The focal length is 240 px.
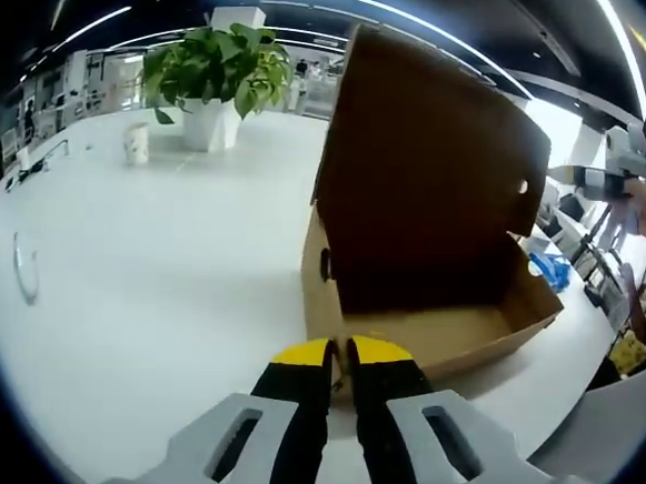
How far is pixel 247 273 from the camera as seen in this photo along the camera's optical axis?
245 mm

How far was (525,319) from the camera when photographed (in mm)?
219

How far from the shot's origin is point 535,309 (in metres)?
0.206

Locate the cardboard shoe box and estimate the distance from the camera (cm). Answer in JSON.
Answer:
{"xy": [424, 342], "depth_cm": 20.4}

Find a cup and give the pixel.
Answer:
[138,142]

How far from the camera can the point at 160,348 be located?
154 mm

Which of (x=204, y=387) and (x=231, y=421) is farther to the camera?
(x=204, y=387)

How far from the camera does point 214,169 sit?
0.410 meters

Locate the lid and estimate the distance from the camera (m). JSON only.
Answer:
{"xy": [424, 170], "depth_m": 0.202}

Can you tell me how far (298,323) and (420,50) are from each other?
0.881 ft

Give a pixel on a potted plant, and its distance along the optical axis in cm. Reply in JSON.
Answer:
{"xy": [215, 76], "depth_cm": 32.3}

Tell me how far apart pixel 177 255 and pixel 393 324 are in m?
0.250

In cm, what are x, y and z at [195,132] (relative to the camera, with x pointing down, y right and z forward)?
(-24.0, -29.3, 42.9)

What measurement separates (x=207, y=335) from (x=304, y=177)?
35.3 cm

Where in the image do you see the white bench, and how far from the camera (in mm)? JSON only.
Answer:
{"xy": [146, 258], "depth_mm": 220}

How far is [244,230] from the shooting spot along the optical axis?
29.6cm

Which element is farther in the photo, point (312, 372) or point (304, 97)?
point (304, 97)

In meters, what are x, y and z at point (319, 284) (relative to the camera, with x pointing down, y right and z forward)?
(0.030, -0.003, 0.162)

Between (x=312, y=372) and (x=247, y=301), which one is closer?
(x=312, y=372)

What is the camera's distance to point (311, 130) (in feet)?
2.539

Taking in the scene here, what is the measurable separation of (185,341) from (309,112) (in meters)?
3.123

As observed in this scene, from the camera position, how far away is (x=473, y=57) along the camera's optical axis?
307.9cm
